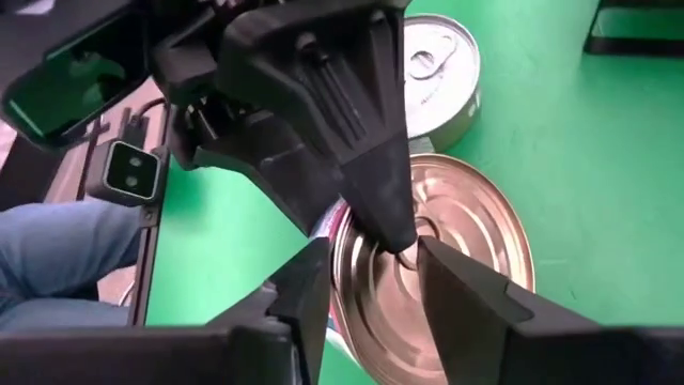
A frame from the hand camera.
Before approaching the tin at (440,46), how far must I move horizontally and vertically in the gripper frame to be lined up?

1.9 in to the right, then 2.6 in up

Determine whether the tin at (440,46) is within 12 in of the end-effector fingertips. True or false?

true

